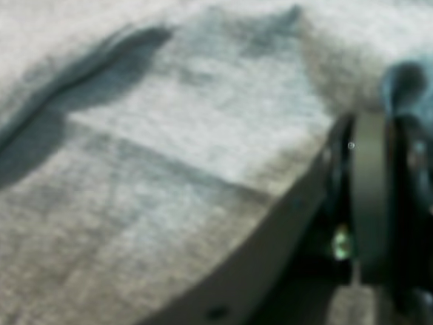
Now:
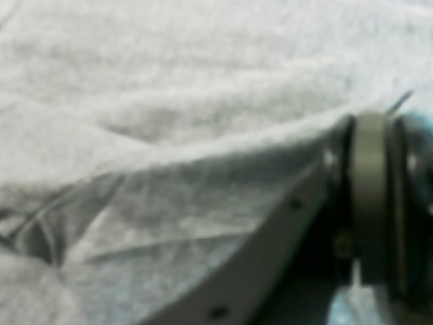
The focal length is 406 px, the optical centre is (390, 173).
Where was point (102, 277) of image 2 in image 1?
out of view
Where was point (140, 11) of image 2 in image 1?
out of view
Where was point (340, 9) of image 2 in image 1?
out of view
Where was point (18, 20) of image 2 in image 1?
out of view
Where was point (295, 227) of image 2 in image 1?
on the gripper
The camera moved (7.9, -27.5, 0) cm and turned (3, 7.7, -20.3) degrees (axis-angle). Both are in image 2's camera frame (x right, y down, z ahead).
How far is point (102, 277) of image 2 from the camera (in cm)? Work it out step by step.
Match in image 1: out of view, so can't triangulate
Depth ≈ 16.6 cm
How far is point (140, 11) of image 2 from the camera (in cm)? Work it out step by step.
Match in image 1: out of view, so can't triangulate
Depth ≈ 21.6 cm
